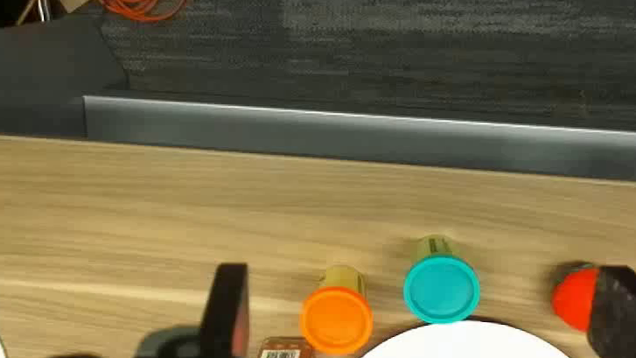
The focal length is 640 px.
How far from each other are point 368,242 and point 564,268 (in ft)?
0.475

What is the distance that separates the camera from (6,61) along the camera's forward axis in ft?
3.820

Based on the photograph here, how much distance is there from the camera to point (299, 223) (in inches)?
19.32

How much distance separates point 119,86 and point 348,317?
4.124ft

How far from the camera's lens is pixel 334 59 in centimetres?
155.8

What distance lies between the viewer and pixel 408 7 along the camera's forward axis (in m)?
1.494

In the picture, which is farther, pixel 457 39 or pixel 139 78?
pixel 139 78

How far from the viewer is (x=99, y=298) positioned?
532mm

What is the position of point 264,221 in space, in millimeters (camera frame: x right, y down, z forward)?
(-42, 33, 493)

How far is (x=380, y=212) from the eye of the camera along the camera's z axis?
1.576ft

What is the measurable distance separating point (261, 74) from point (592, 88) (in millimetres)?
780

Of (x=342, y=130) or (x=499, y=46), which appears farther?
(x=499, y=46)

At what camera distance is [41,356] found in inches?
21.97

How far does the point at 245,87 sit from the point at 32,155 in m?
1.133

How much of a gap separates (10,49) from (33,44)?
90 mm

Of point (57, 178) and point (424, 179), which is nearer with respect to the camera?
point (424, 179)

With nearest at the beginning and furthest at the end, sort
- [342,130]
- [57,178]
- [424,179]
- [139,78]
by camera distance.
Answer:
[424,179] → [57,178] → [342,130] → [139,78]

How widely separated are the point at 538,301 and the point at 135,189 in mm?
321

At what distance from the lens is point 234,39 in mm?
1575

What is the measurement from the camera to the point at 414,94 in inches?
61.32

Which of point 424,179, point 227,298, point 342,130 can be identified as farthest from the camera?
point 342,130

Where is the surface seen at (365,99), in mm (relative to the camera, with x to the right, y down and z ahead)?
(114, -194, 1580)

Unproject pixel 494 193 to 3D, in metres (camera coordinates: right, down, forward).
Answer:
(0.127, 0.010, 0.466)
